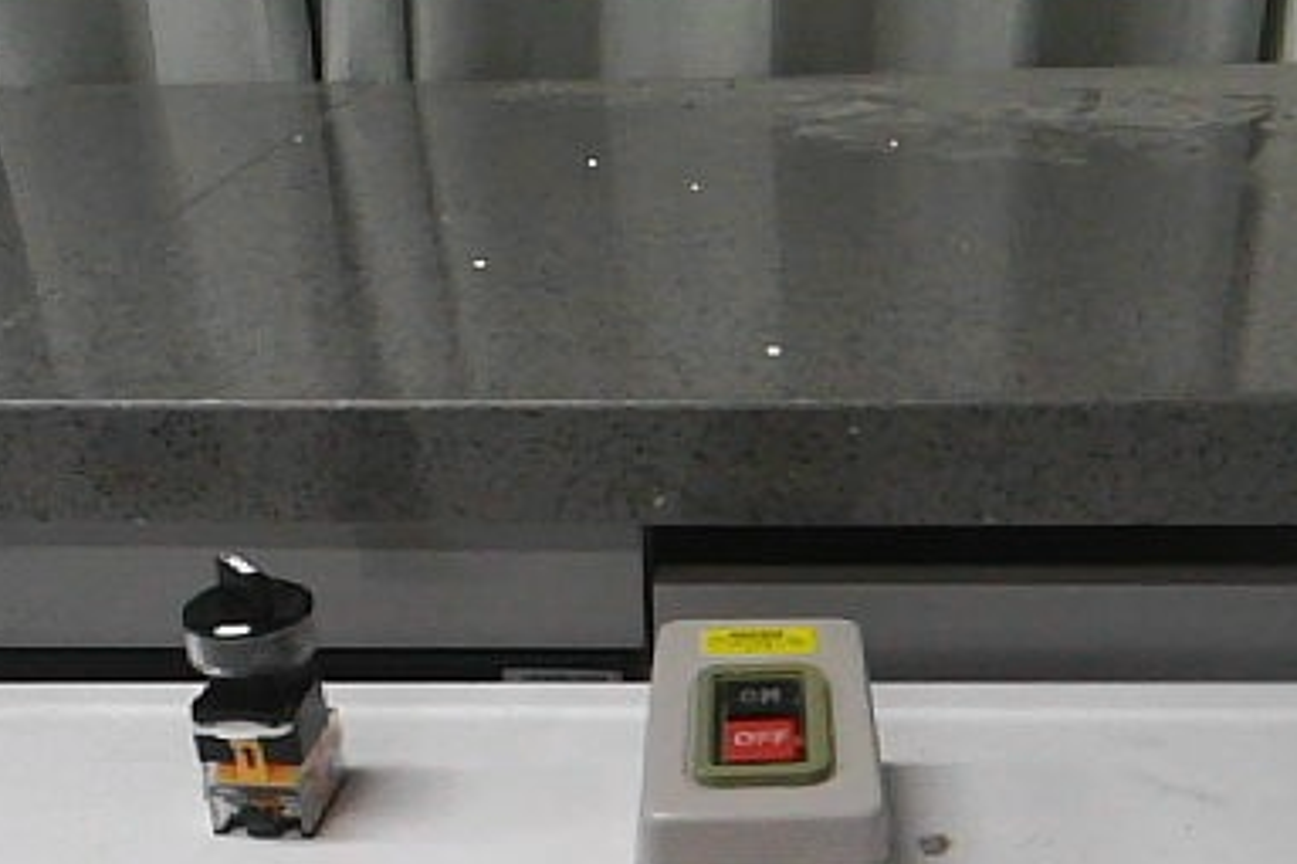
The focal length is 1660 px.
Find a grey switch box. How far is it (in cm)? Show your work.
Pixel: (763, 797)
Endpoints: (641, 801), (888, 801)
Span in the image = 888 - 641 = 247 px
Actual span ≈ 5.6 cm
Depth = focal length · actual span / span in the image = 1660 · 5.6 / 247 = 37.6 cm
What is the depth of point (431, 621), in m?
0.540
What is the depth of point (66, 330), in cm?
56.3
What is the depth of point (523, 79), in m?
1.040
